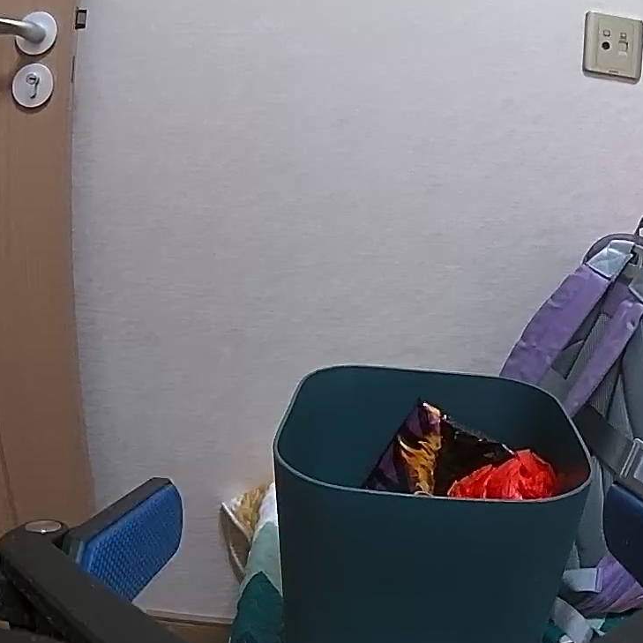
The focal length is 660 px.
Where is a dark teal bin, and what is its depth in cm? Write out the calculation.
Location: (428, 586)
Edges: (279, 518), (579, 518)
Span in the image = 579 - 279 = 300 px
Real span ≈ 19.3 cm
Distance from the camera = focal length · real span / span in the image = 660 · 19.3 / 300 = 42.5 cm
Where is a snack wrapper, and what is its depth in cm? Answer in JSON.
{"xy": [432, 458], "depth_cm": 59.2}
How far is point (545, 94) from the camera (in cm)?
79.8
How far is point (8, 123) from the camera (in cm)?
62.5
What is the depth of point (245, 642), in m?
0.606
